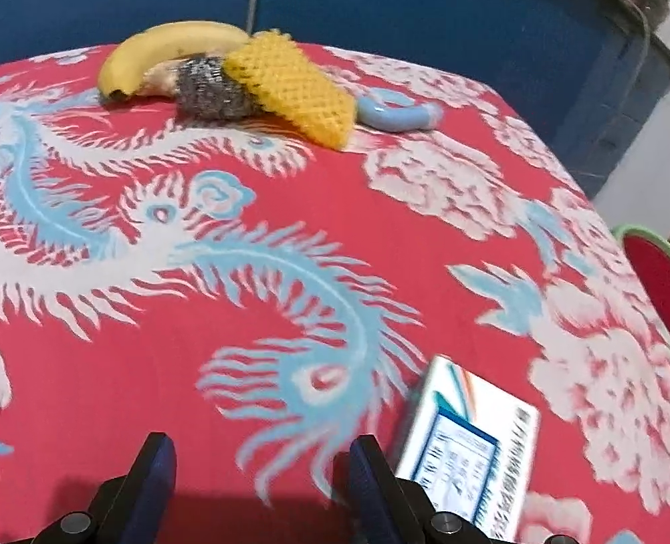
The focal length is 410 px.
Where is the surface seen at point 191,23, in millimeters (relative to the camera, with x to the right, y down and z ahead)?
(-106, -212, 283)

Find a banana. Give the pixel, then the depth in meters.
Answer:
(168, 55), 0.269 meters

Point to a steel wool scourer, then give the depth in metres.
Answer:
[208, 91], 0.216 metres

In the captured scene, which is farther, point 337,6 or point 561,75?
point 561,75

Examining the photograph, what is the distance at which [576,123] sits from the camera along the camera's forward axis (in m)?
0.873

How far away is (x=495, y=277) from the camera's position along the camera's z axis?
8.34 inches

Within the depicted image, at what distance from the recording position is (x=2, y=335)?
0.121 meters

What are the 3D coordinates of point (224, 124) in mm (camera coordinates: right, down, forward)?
(-66, -95, 242)

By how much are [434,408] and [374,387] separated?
2.9 centimetres

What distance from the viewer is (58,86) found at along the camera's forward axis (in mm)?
251

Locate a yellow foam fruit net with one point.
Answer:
[295,87]

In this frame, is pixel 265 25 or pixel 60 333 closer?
pixel 60 333

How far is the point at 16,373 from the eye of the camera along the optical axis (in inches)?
4.51

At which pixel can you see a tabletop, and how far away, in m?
(61,401), 0.114 m

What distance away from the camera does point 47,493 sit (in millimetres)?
93

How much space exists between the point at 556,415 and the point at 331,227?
0.141 metres

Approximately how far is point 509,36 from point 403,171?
1.926 feet

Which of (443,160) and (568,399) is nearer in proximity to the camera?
(568,399)

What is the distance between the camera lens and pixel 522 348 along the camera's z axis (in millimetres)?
185

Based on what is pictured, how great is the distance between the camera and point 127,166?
200mm

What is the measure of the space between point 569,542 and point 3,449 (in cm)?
16.8
